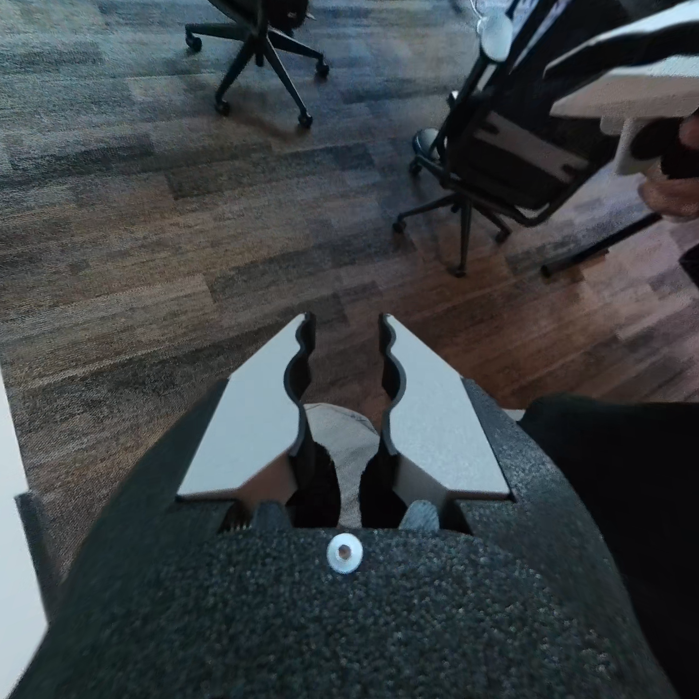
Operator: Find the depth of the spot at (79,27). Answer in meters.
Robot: Seen from the camera, the spot at (79,27) lies at a depth of 1.339 m.
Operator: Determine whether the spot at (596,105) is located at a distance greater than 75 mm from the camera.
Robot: yes
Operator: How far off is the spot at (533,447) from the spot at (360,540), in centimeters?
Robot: A straight line from the spot at (360,540) to the spot at (533,447) would be 4.9 cm long.
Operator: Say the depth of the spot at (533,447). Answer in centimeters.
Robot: In this image, the depth of the spot at (533,447) is roughly 7.3 cm.
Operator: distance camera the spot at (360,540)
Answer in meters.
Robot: The distance between the lens and the spot at (360,540) is 0.052 m.
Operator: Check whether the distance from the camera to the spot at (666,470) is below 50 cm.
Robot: yes
